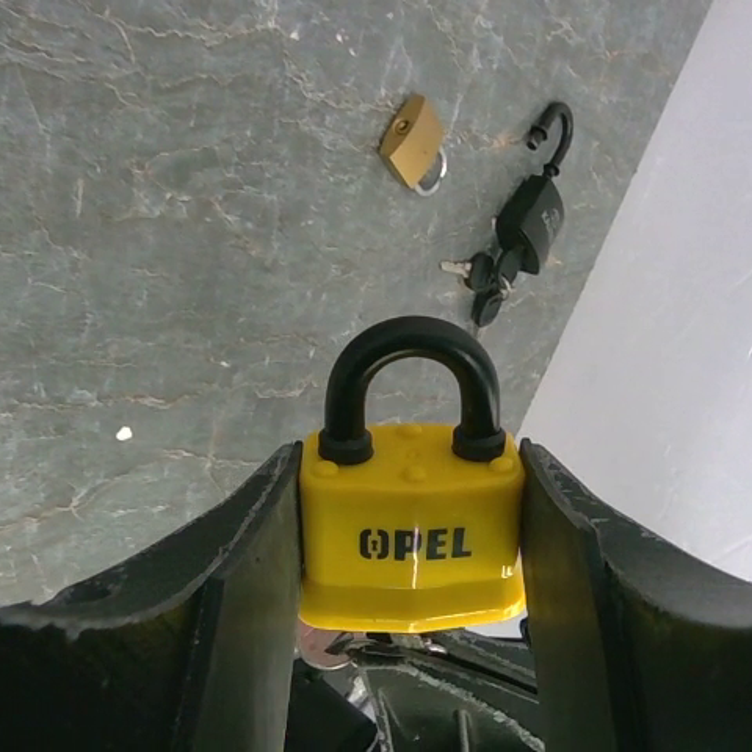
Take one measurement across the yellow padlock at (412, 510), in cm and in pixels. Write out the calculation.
Real span ~ 6.2 cm
Edge pixels: (412, 317), (412, 632)
Span in pixels = 632 - 317 = 315 px
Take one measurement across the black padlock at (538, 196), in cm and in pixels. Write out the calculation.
Real span ~ 11.1 cm
Edge pixels: (516, 255), (570, 113)
Span in pixels = sqrt((570 - 516)**2 + (255 - 113)**2) = 152 px
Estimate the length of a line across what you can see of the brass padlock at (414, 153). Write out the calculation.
Real span ~ 3.9 cm
Edge pixels: (399, 179), (437, 118)
Span in pixels = sqrt((437 - 399)**2 + (179 - 118)**2) = 72 px
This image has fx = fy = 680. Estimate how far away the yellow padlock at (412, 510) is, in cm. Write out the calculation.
Depth = focal length * real span / span in pixels = 680 * 6.2 / 315 = 13.4 cm
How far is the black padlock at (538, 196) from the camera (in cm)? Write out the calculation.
Depth = focal length * real span / span in pixels = 680 * 11.1 / 152 = 49.7 cm
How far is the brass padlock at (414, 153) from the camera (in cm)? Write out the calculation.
Depth = focal length * real span / span in pixels = 680 * 3.9 / 72 = 36.8 cm
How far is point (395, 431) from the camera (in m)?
0.142
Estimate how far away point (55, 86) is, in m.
0.209
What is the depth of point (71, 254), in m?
0.235
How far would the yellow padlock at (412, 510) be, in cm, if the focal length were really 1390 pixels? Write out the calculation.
Depth = focal length * real span / span in pixels = 1390 * 6.2 / 315 = 27.4 cm
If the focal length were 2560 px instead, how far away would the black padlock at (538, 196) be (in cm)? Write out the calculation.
Depth = focal length * real span / span in pixels = 2560 * 11.1 / 152 = 186.9 cm
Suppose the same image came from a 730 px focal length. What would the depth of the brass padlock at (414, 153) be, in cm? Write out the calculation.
Depth = focal length * real span / span in pixels = 730 * 3.9 / 72 = 39.5 cm
